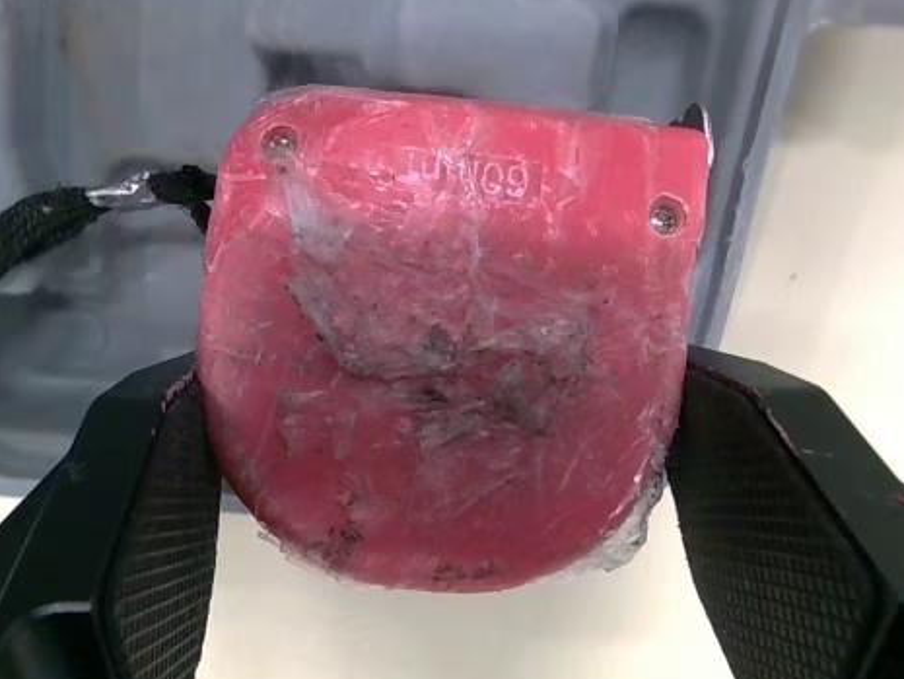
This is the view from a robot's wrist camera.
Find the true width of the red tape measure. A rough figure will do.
The red tape measure has a width of 0.06 m.
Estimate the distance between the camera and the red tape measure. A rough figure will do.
From where the picture was taken, the red tape measure is about 0.08 m away.
